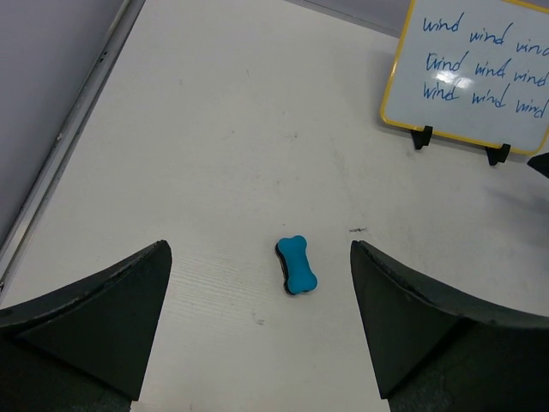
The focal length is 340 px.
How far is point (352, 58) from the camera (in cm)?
59.6
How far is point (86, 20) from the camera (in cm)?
48.6
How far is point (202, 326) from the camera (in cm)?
39.4
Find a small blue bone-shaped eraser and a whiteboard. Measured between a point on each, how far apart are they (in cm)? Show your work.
Small blue bone-shaped eraser: at (300, 279), depth ~ 41.6 cm
Whiteboard: at (469, 77), depth ~ 52.3 cm
Gap in the image plane ~ 40.1 cm
Depth gap = 52.3 - 41.6 = 10.7 cm
Straight-line distance = sqrt(gap in the image plane**2 + depth gap**2) = sqrt(40.1**2 + 10.7**2) = 41.5 cm
